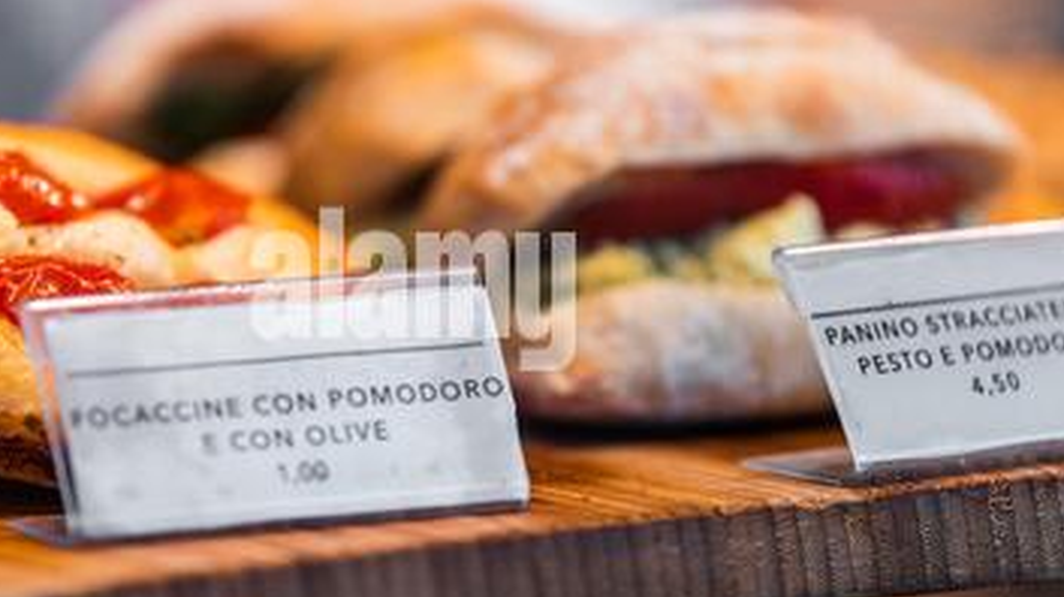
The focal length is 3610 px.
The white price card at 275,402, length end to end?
It measures roughly 8.5 cm.
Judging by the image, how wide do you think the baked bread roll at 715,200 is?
Best guess: 11.9 cm.
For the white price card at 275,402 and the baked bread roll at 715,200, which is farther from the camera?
I'd go with the baked bread roll.
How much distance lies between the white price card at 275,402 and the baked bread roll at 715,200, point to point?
About 19.1 cm apart.
